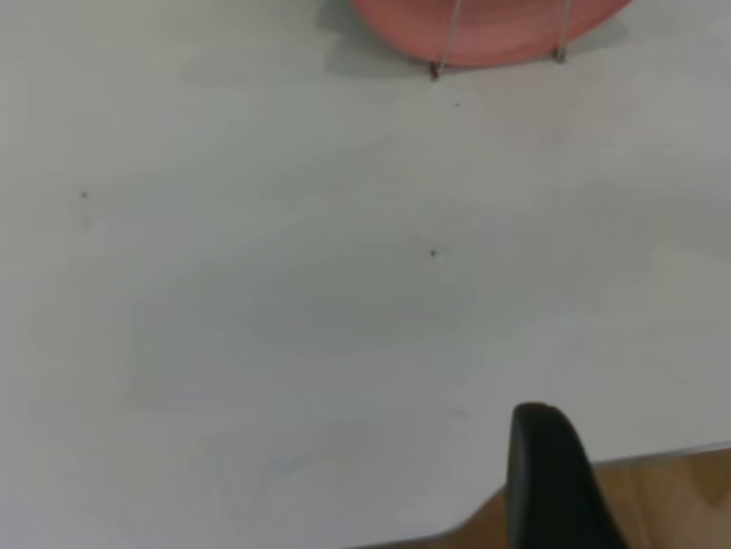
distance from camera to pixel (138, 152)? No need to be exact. ~19 inches
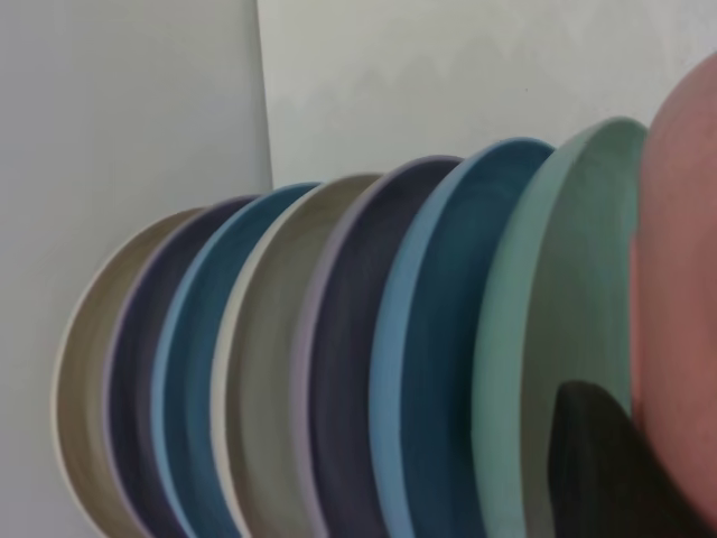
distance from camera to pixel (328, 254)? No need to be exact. ~10 inches
